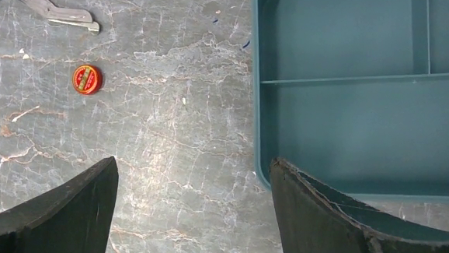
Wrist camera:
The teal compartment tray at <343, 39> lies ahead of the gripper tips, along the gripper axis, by 11.8 centimeters.
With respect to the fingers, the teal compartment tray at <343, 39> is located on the right.
